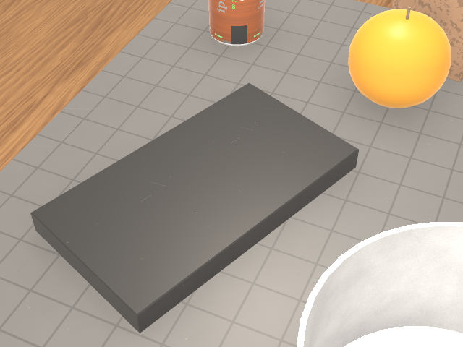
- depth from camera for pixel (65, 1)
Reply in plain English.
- Pixel (65, 1) has a depth from the camera of 224.7 centimetres.
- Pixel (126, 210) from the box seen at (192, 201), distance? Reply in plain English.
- The real-world distance between pixel (126, 210) and the box seen at (192, 201) is approximately 4.6 centimetres.
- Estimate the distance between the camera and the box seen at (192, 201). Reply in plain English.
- The picture puts the box seen at (192, 201) at a depth of 47.8 centimetres.
